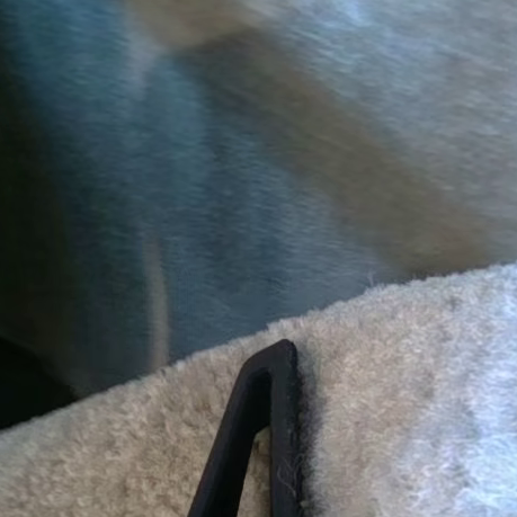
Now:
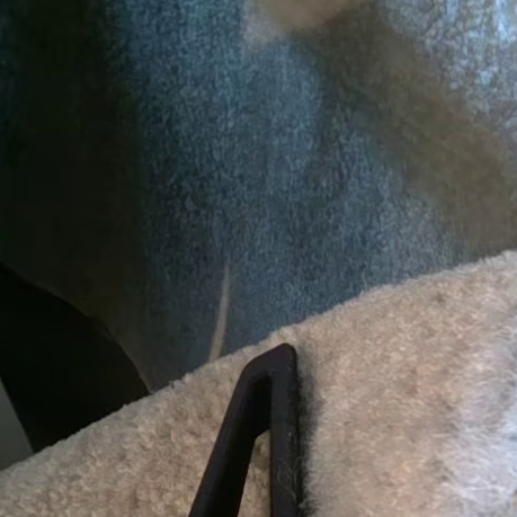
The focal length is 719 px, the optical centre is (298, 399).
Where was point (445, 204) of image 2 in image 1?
[339, 199]
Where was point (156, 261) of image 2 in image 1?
[92, 293]
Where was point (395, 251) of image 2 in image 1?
[305, 252]
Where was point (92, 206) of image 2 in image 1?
[27, 244]
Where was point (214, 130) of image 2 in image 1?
[121, 152]
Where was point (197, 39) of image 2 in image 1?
[89, 63]
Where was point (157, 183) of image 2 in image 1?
[80, 213]
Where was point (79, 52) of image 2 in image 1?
out of view
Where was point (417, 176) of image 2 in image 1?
[309, 174]
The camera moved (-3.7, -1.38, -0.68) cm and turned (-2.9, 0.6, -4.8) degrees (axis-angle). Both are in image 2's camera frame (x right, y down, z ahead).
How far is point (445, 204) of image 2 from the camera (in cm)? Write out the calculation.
Same point in image 1: (339, 199)
Lens distortion: small
Without the rotation = (339, 199) rotated by (2.9, -0.6, 4.8) degrees = (350, 163)
Disparity in x = 350 - 445 = -95 px
Pixels from centre = 350 - 298 = 52 px
Depth = (focal length * move right - pixels from centre * move ahead) / disparity = (719 * (-3.7) - 52 * (-0.68)) / (-95) = (-2660.3 - (-35.36)) / (-95) = -2624.94 / (-95) = 27.6 cm
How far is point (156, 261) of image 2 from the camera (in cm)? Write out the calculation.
Same point in image 1: (92, 293)
Lens distortion: small
Without the rotation = (92, 293) rotated by (2.9, -0.6, 4.8) degrees = (93, 238)
Disparity in x = 93 - 156 = -63 px
Pixels from centre = 93 - 298 = -205 px
Depth = (focal length * move right - pixels from centre * move ahead) / disparity = (719 * (-3.7) - (-205) * (-0.68)) / (-63) = (-2660.3 - 139.4) / (-63) = -2799.7 / (-63) = 44.4 cm
